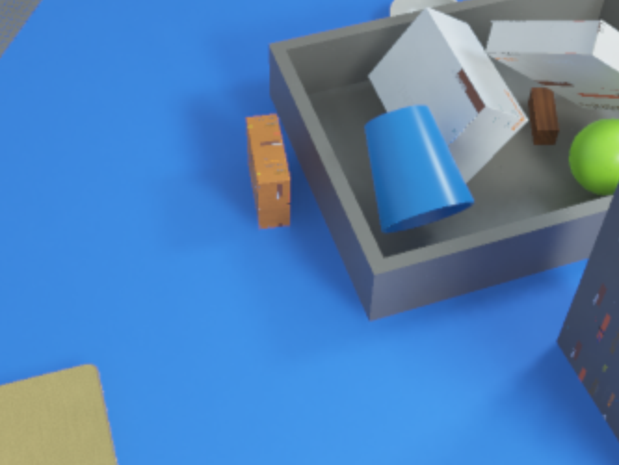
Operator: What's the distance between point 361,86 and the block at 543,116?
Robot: 19.6 cm
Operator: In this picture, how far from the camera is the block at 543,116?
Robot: 106.7 cm
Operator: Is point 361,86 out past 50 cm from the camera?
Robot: yes
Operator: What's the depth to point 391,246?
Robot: 99.3 cm
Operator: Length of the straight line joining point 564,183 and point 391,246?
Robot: 19.5 cm
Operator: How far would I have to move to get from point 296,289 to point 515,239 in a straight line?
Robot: 20.6 cm
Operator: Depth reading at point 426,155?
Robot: 92.8 cm
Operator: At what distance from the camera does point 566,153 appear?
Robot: 106.7 cm
